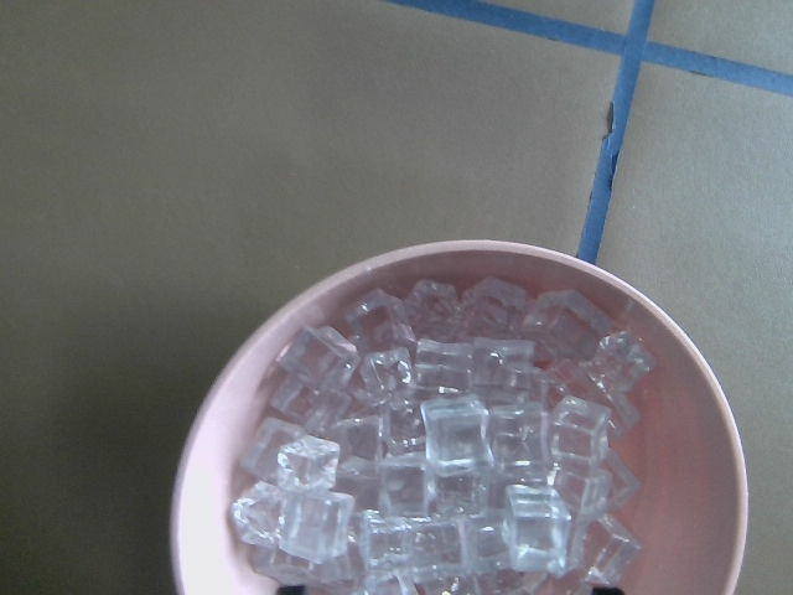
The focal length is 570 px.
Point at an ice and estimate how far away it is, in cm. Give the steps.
Pixel: (306, 459)
Endpoints: (278, 462), (337, 462)
Apparent size = 337 - 278 = 59 px
Real size ≈ 2.4 cm
Depth = focal length * real size / apparent size = 570 * 2.4 / 59 = 23.2 cm
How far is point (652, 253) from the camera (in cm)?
29.6
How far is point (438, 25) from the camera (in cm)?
28.2
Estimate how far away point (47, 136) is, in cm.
27.5
